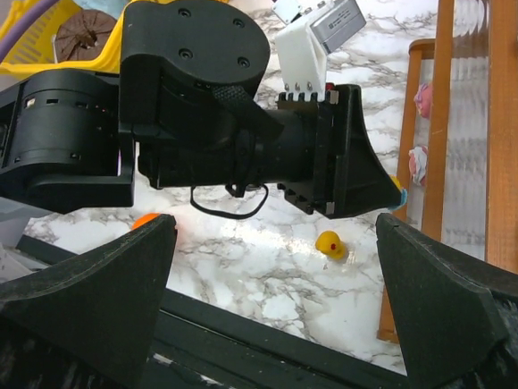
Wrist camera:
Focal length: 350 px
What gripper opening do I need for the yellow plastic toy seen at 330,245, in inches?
1.3 inches.
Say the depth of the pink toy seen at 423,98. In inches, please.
20.7 inches.
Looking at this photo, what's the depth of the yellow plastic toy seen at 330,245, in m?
0.502 meters.
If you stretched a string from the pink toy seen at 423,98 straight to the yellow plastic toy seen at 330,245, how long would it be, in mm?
260 millimeters.
